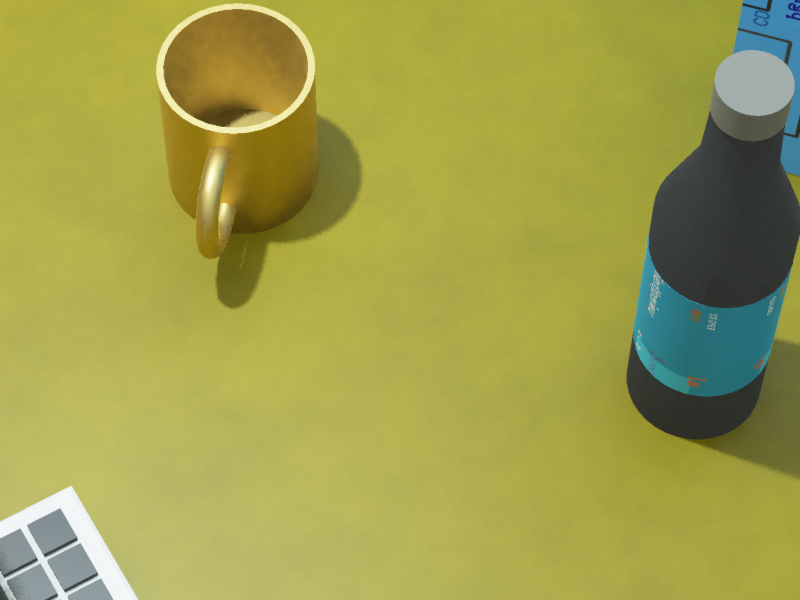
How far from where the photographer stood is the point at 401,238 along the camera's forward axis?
1262mm

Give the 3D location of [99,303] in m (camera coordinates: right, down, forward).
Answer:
(-0.136, 0.002, 1.244)

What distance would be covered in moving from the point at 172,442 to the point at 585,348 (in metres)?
0.190

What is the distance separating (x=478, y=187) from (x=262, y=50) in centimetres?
12.0

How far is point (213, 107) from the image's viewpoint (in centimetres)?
128.6

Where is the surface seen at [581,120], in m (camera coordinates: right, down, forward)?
(0.086, -0.085, 1.296)

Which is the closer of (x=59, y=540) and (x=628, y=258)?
(x=59, y=540)

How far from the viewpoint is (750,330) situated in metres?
1.133

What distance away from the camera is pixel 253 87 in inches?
50.29

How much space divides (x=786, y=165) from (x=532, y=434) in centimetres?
18.4

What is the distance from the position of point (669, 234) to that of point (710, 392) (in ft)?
0.345

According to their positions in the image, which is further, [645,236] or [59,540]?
[645,236]

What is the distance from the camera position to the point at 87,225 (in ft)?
4.149

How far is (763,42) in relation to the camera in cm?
120.4

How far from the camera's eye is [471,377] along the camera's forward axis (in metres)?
1.226

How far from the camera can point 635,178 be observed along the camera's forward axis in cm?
128.0
